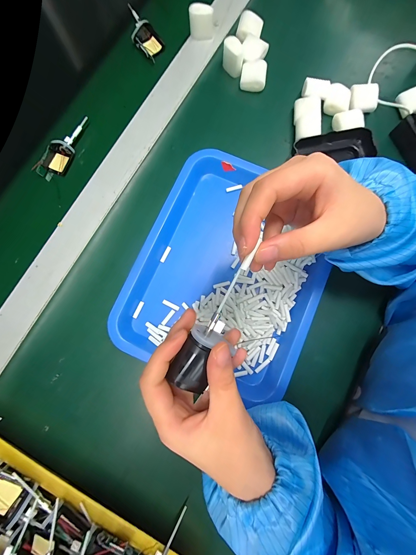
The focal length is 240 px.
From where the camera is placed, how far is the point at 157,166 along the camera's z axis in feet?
1.145

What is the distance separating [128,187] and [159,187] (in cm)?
4.4

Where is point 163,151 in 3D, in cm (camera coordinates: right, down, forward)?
(-6.6, -18.6, 35.5)

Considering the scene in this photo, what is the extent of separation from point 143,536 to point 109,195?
40.4 centimetres

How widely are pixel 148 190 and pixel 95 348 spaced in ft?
0.763

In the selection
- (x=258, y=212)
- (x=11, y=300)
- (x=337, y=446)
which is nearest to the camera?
(x=258, y=212)

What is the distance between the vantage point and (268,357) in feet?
0.995

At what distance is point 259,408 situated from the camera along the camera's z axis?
0.244m

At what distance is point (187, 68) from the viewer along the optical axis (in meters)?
0.383

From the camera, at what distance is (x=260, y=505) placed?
15.7 centimetres

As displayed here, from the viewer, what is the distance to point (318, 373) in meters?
0.306

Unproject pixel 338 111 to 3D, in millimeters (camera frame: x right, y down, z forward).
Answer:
(194, -245, 356)

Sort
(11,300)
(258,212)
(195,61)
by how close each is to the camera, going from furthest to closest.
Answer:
(195,61), (11,300), (258,212)

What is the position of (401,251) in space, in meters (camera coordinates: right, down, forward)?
(0.158, -0.021, 0.196)

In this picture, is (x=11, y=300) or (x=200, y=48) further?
(x=200, y=48)

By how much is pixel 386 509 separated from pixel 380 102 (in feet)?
1.601

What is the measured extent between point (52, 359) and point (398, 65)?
0.672 meters

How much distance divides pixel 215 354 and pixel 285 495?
0.347 feet

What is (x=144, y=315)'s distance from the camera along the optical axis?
31.3cm

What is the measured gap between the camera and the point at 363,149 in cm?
34.3

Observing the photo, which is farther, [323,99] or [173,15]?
[173,15]

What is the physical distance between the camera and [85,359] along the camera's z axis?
0.319 metres

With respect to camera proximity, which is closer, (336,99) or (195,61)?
(336,99)
